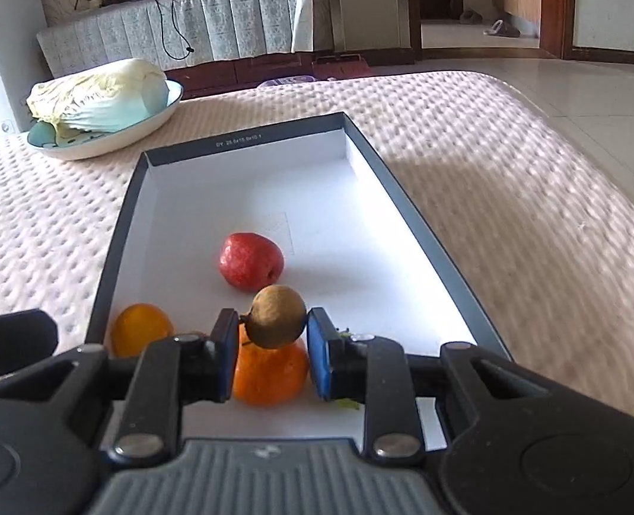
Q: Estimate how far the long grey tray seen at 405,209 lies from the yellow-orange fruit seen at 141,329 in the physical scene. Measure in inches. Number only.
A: 6.2
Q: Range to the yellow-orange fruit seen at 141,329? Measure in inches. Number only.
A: 7.9
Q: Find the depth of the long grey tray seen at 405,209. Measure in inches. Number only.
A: 9.8
